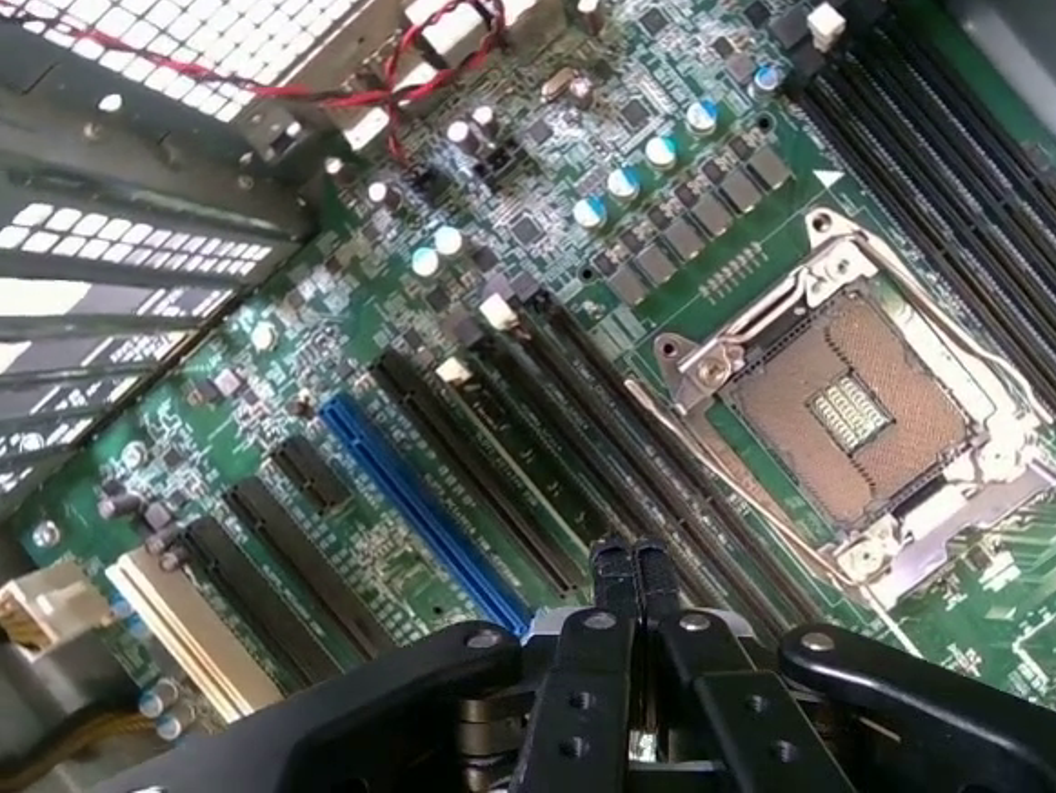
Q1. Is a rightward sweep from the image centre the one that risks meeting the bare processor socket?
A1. Yes

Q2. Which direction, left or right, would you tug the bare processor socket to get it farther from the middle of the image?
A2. Right

